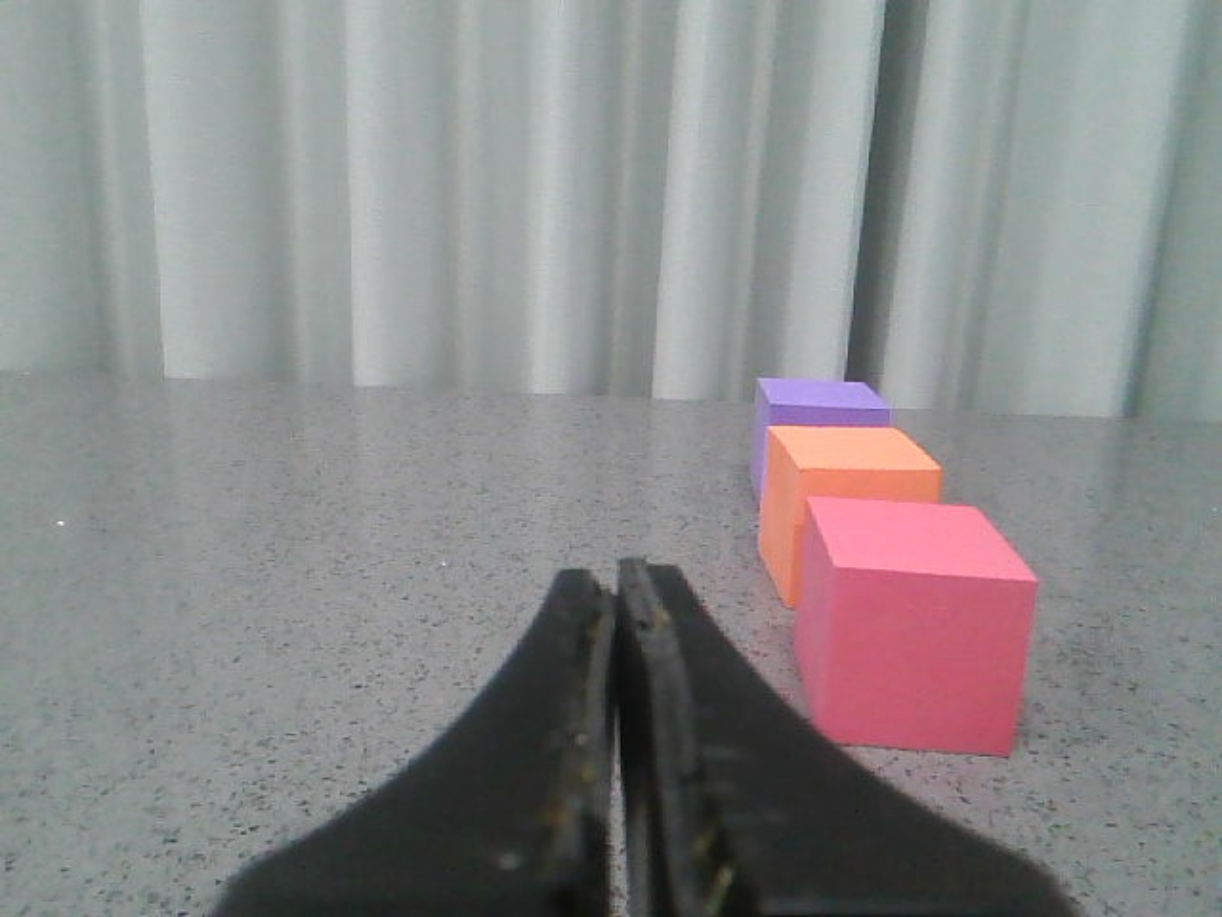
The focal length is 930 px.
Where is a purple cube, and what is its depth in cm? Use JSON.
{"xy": [787, 402], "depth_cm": 48.3}
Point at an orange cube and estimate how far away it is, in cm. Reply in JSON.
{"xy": [871, 463], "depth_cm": 38.2}
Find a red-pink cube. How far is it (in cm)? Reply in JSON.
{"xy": [919, 597], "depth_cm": 28.4}
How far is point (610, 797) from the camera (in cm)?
8.8
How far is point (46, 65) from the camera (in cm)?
68.1
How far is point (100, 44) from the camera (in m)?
0.682
